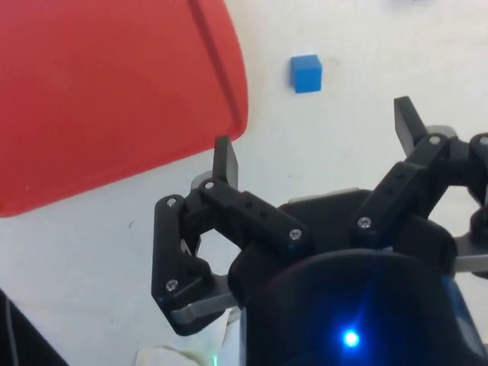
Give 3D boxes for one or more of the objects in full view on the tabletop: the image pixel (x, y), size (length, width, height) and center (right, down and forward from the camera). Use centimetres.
- blue cube: [306, 71]; [3.2, 3.2, 2.8]; [6.6, -12.0, 50.8] cm

